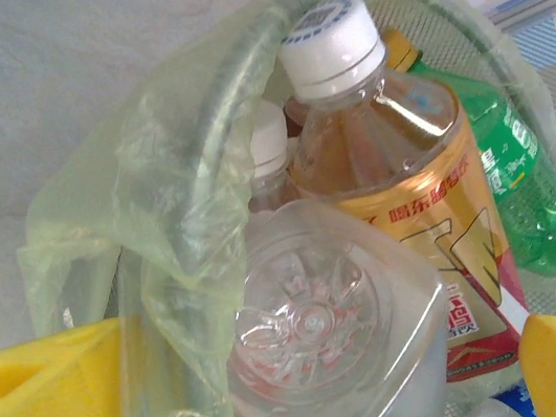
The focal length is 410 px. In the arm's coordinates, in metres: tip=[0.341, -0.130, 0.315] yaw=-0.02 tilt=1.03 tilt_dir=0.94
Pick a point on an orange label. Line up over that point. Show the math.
Orange label: pixel (441, 212)
Spot straight below the gripper: (52, 328)
Gap right in the image ~ 0.047 m
Gap up in the image ~ 0.037 m
Image right, in the arm's axes = (cos(yaw), sin(yaw)) = (cos(-0.02), sin(-0.02)) = (1.000, -0.020)
Image up, in the arm's axes = (-sin(yaw), cos(yaw)) = (0.020, 1.000)
Move = gap right * image right + gap up * image up = 0.047 * (1.000, -0.020) + 0.037 * (0.020, 1.000) = (0.048, 0.036) m
New position = tip + move = (0.341, -0.130) + (0.048, 0.036) = (0.389, -0.094) m
Distance to move = sqrt(0.048**2 + 0.036**2) = 0.060 m
Already lined up (within 0.02 m)? 0.060 >= 0.02, so no
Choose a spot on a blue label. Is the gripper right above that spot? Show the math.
Blue label: pixel (521, 401)
Spot straight below the gripper: (52, 328)
Gap right in the image ~ 0.132 m
Gap up in the image ~ -0.031 m
Image right, in the arm's axes = (cos(yaw), sin(yaw)) = (cos(-0.02), sin(-0.02)) = (1.000, -0.020)
Image up, in the arm's axes = (-sin(yaw), cos(yaw)) = (0.020, 1.000)
Move = gap right * image right + gap up * image up = 0.132 * (1.000, -0.020) + (-0.031) * (0.020, 1.000) = (0.131, -0.034) m
New position = tip + move = (0.341, -0.130) + (0.131, -0.034) = (0.472, -0.164) m
Distance to move = sqrt(0.131**2 + (-0.034)**2) = 0.135 m
Lined up (within 0.02 m)? 0.135 >= 0.02, so no
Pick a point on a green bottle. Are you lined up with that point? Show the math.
Green bottle: pixel (546, 212)
Spot straight below the gripper: (52, 328)
Gap right in the image ~ 0.157 m
Gap up in the image ~ 0.056 m
Image right, in the arm's axes = (cos(yaw), sin(yaw)) = (cos(-0.02), sin(-0.02)) = (1.000, -0.020)
Image up, in the arm's axes = (-sin(yaw), cos(yaw)) = (0.020, 1.000)
Move = gap right * image right + gap up * image up = 0.157 * (1.000, -0.020) + 0.056 * (0.020, 1.000) = (0.158, 0.053) m
New position = tip + move = (0.341, -0.130) + (0.158, 0.053) = (0.499, -0.077) m
Distance to move = sqrt(0.158**2 + 0.053**2) = 0.167 m
Lined up (within 0.02 m)? 0.167 >= 0.02, so no
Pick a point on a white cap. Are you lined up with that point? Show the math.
White cap: pixel (333, 49)
Spot straight below the gripper: (52, 328)
Gap right in the image ~ 0.000 m
Gap up in the image ~ 0.077 m
Image right, in the arm's axes = (cos(yaw), sin(yaw)) = (cos(-0.02), sin(-0.02)) = (1.000, -0.020)
Image up, in the arm's axes = (-sin(yaw), cos(yaw)) = (0.020, 1.000)
Move = gap right * image right + gap up * image up = 0.000 * (1.000, -0.020) + 0.077 * (0.020, 1.000) = (0.002, 0.077) m
New position = tip + move = (0.341, -0.130) + (0.002, 0.077) = (0.343, -0.053) m
Distance to move = sqrt(0.002**2 + 0.077**2) = 0.077 m
Lined up (within 0.02 m)? 0.077 >= 0.02, so no
